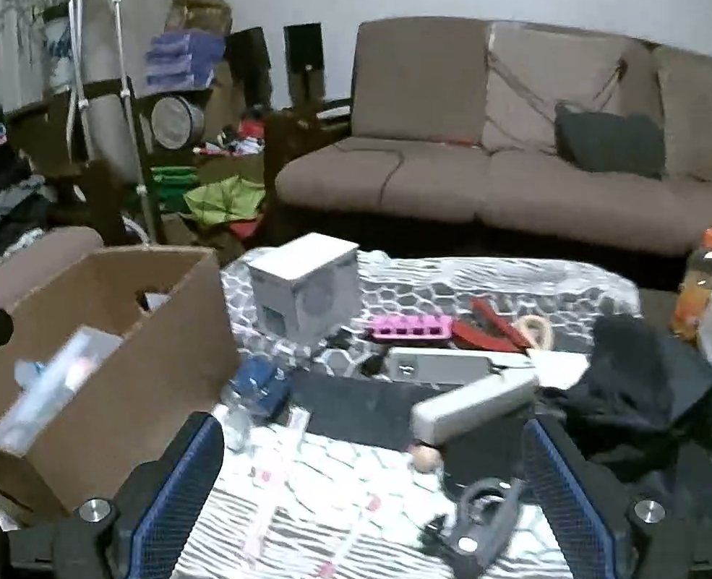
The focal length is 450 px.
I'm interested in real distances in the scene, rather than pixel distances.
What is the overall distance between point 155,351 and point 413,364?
263 mm

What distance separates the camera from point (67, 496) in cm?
23.3

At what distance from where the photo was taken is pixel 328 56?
1.848 meters

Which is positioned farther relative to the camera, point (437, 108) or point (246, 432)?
point (437, 108)

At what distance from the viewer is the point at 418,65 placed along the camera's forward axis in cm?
157.2

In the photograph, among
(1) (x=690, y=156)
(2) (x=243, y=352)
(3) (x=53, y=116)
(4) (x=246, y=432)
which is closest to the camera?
(4) (x=246, y=432)

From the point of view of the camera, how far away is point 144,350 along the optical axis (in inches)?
12.89

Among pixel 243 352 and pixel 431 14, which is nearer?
pixel 243 352

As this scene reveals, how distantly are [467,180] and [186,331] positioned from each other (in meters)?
0.998

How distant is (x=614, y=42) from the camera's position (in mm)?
1257

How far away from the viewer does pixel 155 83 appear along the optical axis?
1755 mm

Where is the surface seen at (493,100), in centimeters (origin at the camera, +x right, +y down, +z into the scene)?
(49.0, -68.7, 145.9)

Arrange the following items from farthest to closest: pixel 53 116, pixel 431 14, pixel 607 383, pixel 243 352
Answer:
pixel 431 14 > pixel 53 116 > pixel 243 352 > pixel 607 383

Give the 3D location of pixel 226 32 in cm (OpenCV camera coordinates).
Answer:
(-63.8, -125.8, 186.1)

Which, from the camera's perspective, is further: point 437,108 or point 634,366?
point 437,108

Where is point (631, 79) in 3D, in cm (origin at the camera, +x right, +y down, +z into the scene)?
(100.6, -78.4, 128.7)

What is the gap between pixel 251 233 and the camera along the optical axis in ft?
5.158

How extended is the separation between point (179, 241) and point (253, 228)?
0.429 m

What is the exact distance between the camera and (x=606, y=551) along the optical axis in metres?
0.061

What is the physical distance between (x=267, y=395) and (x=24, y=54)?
1.584 m

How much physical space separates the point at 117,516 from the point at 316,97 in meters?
2.074

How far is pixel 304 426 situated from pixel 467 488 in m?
0.178

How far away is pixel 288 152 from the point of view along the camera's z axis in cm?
137.3
